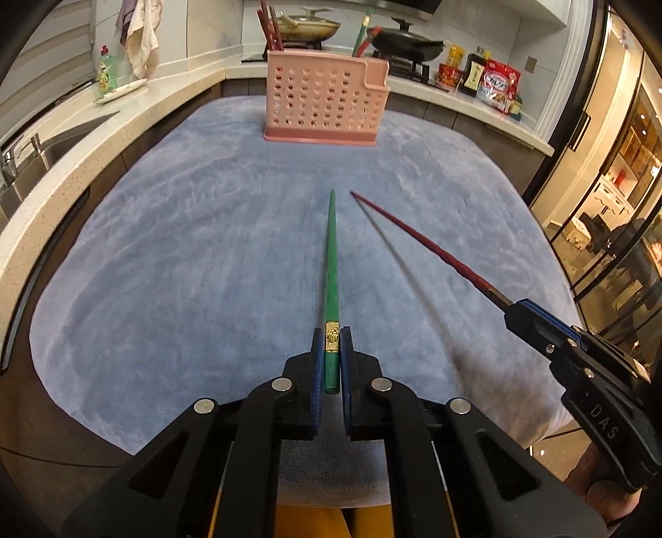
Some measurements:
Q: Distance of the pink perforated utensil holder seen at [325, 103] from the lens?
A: approximately 31.1 cm
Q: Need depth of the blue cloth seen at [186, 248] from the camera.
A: approximately 20.9 cm
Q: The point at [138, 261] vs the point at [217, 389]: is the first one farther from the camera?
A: yes
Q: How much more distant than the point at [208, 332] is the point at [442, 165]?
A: approximately 22.0 cm
